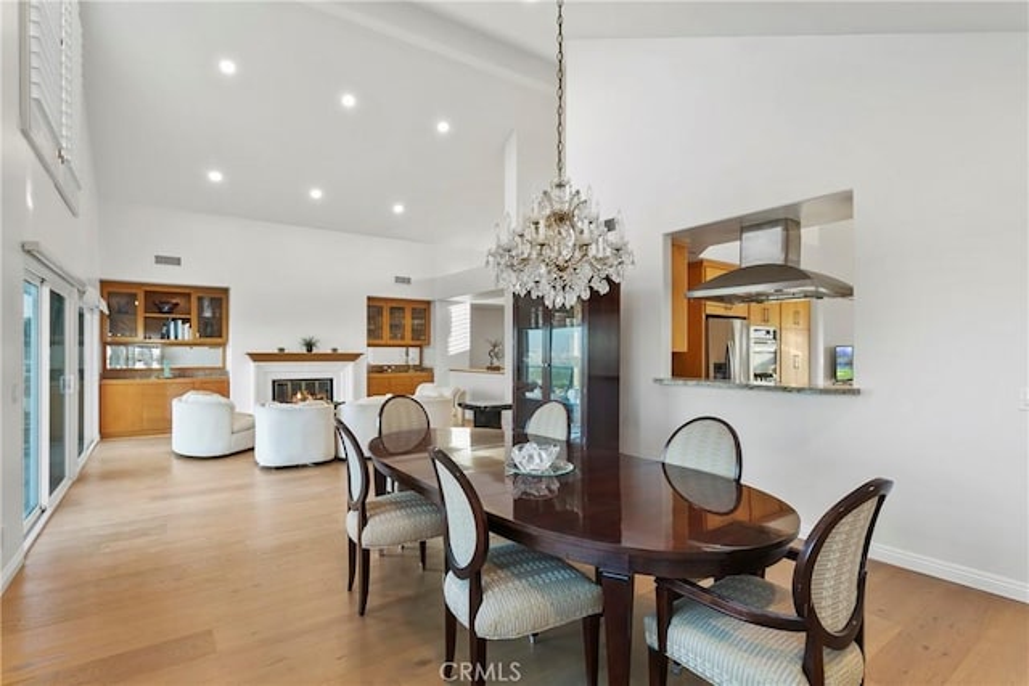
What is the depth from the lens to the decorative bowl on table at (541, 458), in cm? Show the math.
Edge pixels: (510, 461), (573, 464)
True size across the line of sight ~ 29.3 cm
Size in pixels = sqrt((573 - 510)**2 + (464 - 461)**2) = 63 px
Focal length ~ 510 px
Distance = focal length * true size / size in pixels = 510 * 29.3 / 63 = 237.2 cm
